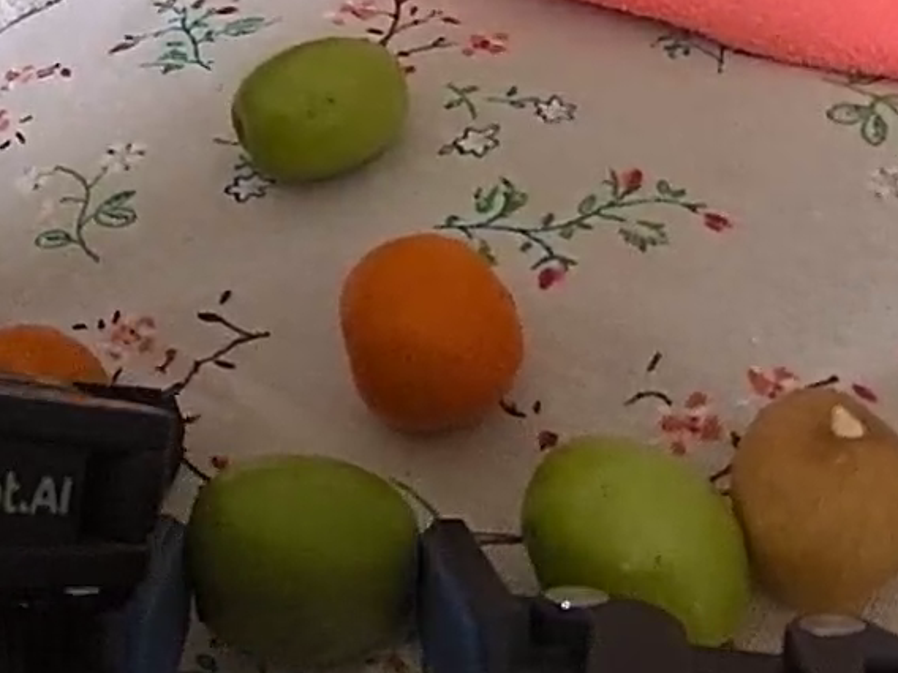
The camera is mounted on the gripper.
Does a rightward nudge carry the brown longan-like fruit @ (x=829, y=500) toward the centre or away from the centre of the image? away from the centre
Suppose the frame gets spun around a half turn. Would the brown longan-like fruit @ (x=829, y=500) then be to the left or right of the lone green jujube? left
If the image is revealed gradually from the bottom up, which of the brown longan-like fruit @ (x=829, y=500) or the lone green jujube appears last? the lone green jujube
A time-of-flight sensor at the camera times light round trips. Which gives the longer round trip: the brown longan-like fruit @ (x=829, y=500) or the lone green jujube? the lone green jujube
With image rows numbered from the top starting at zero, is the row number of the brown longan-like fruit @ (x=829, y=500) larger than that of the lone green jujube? yes
